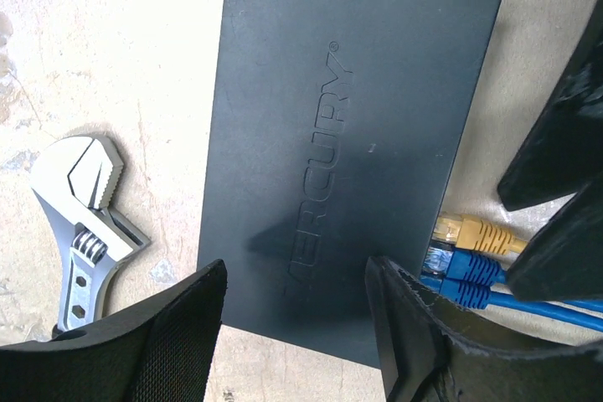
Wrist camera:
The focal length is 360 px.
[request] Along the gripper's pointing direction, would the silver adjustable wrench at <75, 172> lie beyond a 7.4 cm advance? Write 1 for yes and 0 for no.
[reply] 0
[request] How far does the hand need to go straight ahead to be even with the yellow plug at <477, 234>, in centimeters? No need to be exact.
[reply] 1
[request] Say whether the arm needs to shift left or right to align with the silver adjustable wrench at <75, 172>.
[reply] left
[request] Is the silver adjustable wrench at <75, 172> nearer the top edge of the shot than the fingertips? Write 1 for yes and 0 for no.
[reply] 1
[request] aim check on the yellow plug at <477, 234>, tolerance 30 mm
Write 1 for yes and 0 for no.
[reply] 0
